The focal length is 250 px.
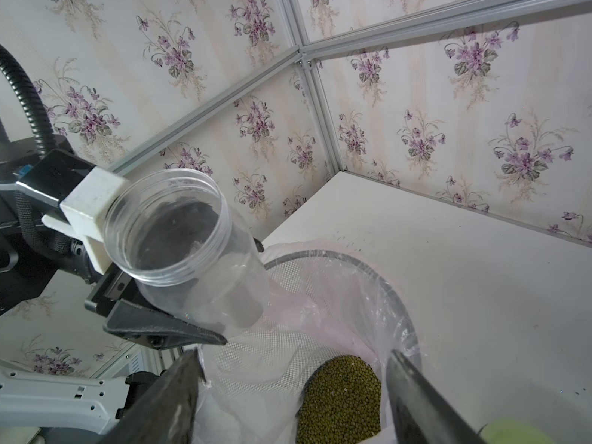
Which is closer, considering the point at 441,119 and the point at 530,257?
the point at 530,257

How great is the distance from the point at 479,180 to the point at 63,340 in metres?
1.075

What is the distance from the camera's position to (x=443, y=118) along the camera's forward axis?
0.575 meters

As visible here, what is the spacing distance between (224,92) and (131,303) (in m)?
0.577

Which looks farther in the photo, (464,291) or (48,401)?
(464,291)

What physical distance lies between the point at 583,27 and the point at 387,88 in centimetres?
32.7

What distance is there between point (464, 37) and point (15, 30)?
2.603 feet

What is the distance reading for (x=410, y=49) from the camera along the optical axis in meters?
0.540

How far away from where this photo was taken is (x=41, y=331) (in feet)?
1.912

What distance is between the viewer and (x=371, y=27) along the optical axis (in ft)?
1.836

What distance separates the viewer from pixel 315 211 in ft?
2.682

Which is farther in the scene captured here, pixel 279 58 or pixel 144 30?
pixel 279 58

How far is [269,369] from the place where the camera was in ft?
1.226

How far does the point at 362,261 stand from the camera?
0.282m

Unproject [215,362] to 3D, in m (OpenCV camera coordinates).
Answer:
(-0.092, 0.149, 0.285)

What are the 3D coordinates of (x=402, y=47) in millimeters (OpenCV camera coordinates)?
(230, -353, 549)

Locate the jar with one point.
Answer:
[181, 250]

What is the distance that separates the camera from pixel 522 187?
535 millimetres
